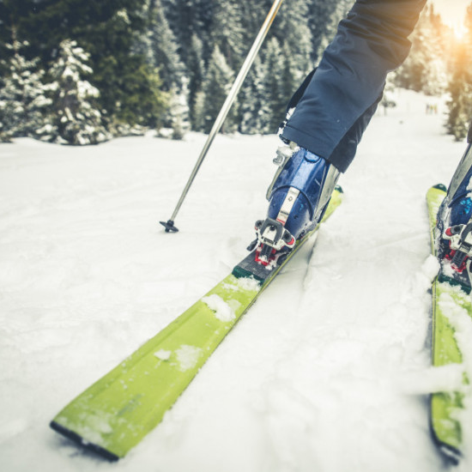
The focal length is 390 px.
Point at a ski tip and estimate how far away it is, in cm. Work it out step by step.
Position in the image: (85, 443)
Edges: (50, 424), (117, 460)
Size in pixels = sqrt((117 - 50)^2 + (460 - 424)^2) = 76 px
Real size: about 11.0 cm
Distance = focal length * real size / size in pixels = 390 * 11.0 / 76 = 56.4 cm
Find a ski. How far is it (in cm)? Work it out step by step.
Position in the image: (166, 362)
Edges: (76, 442), (341, 197)
Size in pixels = sqrt((341 - 76)^2 + (442 - 197)^2) = 361 px
Real size: about 63.0 cm
Distance = focal length * real size / size in pixels = 390 * 63.0 / 361 = 68.1 cm
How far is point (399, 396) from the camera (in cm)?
65.4
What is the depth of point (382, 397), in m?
0.649
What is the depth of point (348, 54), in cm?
98.9
